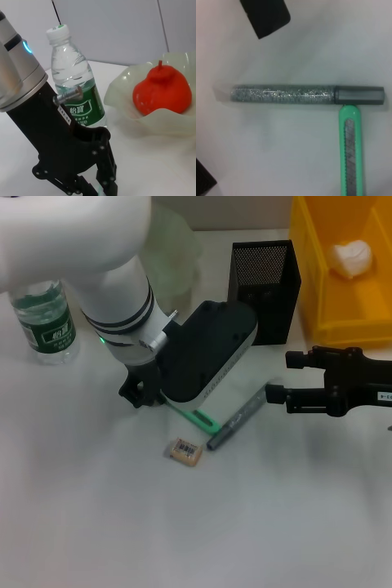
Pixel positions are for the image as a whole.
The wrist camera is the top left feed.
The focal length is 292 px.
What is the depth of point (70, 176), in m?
0.280
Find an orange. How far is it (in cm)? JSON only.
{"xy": [161, 92], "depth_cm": 42.9}
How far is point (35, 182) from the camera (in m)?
0.405
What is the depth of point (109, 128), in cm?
47.3
